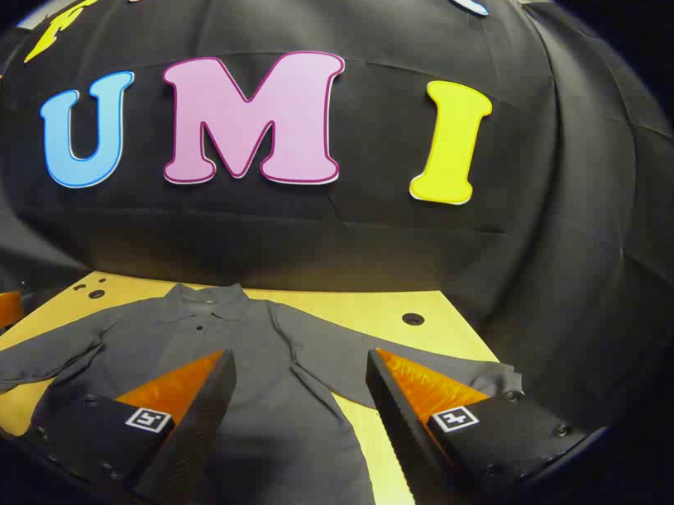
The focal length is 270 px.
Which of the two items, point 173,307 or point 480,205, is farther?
point 480,205

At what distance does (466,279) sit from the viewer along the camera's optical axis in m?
0.718

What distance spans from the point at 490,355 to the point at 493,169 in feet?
1.616

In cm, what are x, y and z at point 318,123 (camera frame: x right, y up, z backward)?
(-2.7, 28.1, -45.5)

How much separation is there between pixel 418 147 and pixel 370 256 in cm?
30.6

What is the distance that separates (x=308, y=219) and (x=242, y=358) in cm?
34.7

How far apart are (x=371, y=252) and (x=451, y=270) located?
257mm

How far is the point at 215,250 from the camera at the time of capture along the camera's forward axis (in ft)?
1.877

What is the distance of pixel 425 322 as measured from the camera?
0.594 meters

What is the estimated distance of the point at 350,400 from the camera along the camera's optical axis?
0.363 meters

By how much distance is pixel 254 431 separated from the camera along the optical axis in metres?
0.274

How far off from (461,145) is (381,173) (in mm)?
217

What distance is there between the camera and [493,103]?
47.3 cm

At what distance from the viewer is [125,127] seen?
376 millimetres

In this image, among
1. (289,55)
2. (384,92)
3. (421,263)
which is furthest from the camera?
(421,263)

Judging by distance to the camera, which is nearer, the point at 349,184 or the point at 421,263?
the point at 349,184

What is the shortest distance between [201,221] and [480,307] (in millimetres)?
857

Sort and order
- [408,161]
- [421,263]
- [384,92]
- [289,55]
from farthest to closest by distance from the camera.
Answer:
[421,263], [408,161], [384,92], [289,55]

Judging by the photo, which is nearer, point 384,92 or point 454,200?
point 384,92

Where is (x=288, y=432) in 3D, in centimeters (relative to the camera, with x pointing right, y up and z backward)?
(-5.5, -28.7, -28.5)

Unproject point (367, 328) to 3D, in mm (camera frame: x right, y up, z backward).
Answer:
(71, -190, -564)

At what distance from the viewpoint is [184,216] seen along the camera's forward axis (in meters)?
0.513

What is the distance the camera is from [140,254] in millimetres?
536
